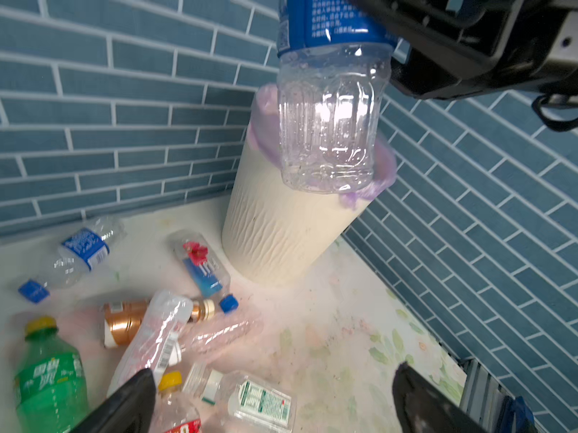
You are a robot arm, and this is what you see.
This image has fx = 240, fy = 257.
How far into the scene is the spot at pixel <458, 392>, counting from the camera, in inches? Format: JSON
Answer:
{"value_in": 22.8}
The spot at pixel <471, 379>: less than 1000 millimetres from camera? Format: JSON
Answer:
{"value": true}
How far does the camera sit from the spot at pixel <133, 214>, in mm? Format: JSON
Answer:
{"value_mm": 500}
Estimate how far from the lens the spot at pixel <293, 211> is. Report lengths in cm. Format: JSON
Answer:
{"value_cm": 38.4}
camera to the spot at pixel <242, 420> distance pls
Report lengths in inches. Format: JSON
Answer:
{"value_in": 12.1}
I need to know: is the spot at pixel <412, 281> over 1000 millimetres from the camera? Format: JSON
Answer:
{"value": false}
